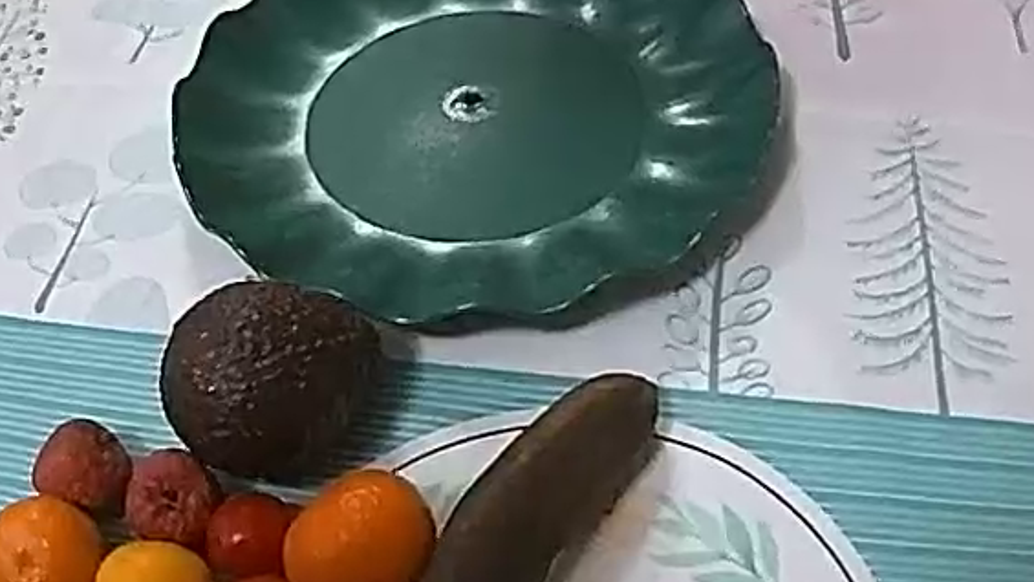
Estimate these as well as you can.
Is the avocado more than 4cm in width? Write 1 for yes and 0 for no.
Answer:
1
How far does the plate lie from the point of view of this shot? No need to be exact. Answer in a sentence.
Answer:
In camera coordinates, the plate has a depth of 43cm.
